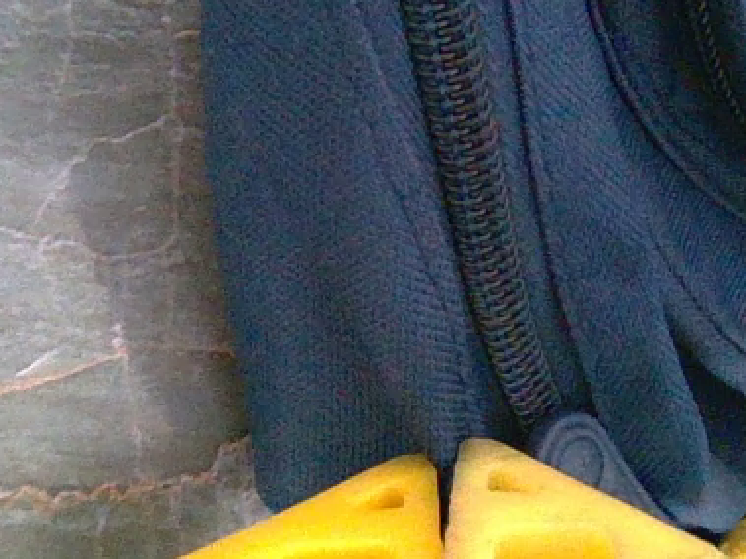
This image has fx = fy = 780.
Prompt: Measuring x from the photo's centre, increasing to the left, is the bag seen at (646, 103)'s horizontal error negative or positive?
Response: negative

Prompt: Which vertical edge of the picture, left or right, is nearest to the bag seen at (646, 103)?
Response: right

